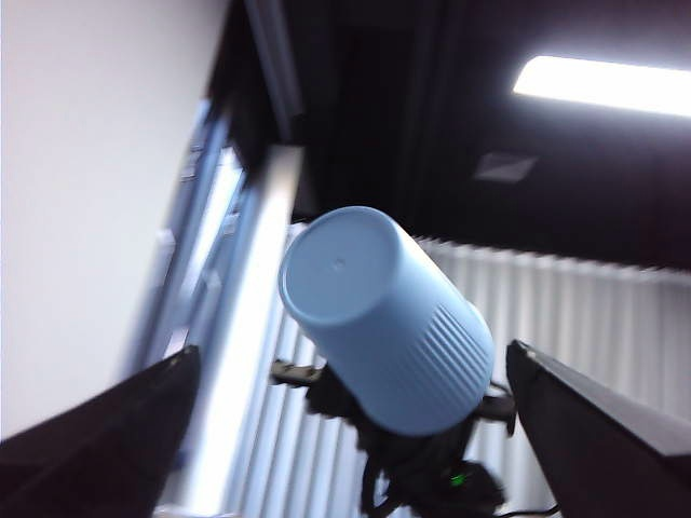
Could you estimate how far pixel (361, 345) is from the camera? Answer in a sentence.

It's about 7.0in away.

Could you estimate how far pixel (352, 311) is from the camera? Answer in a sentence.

It's about 6.8in away.

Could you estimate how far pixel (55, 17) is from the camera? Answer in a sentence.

It's about 36.7in away.

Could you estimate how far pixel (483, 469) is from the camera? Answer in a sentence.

It's about 11.5in away.

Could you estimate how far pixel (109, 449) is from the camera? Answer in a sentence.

It's about 3.6in away.

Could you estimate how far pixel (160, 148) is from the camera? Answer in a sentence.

It's about 56.5in away.

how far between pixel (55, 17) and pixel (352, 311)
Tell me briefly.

Looks like 41.8in.

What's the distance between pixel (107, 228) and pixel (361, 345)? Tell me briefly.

Looks like 48.2in.

